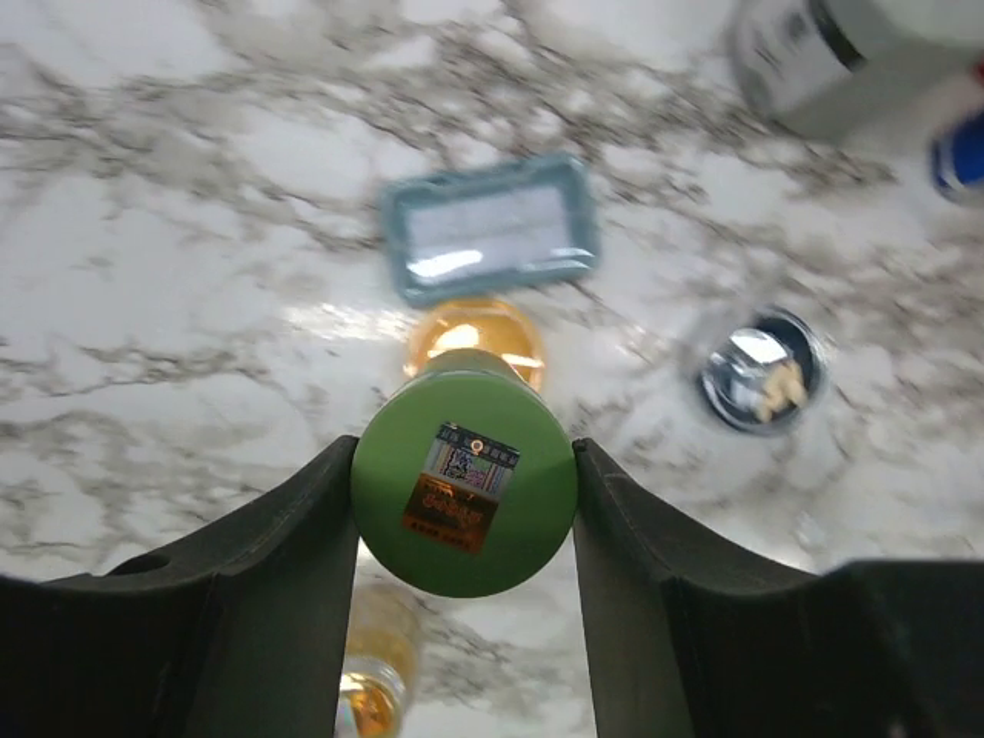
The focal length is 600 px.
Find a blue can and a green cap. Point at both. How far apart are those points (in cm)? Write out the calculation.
Blue can: at (958, 149), depth ~ 34.2 cm
Green cap: at (463, 468), depth ~ 12.7 cm
Difference across the image ~ 31.1 cm
Depth difference = 34.2 - 12.7 = 21.5 cm
Total distance = sqrt(difference across the image**2 + depth difference**2) = sqrt(31.1**2 + 21.5**2) = 37.8 cm
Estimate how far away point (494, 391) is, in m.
0.126
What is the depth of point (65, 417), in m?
0.331
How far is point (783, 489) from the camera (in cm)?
35.8
